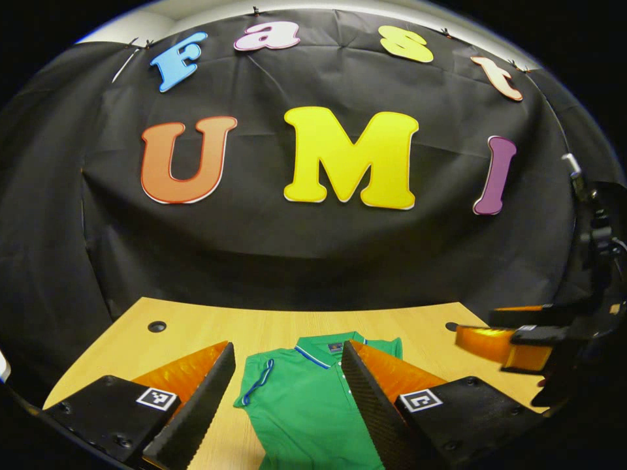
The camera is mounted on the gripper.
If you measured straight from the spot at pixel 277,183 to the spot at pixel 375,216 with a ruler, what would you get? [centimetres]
Approx. 27 cm
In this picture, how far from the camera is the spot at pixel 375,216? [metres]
Approx. 0.54 m
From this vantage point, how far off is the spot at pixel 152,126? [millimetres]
Approx. 385 mm
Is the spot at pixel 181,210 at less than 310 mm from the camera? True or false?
False
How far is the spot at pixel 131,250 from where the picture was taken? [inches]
Approx. 18 in
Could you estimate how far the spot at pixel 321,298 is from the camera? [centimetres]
Approx. 60 cm
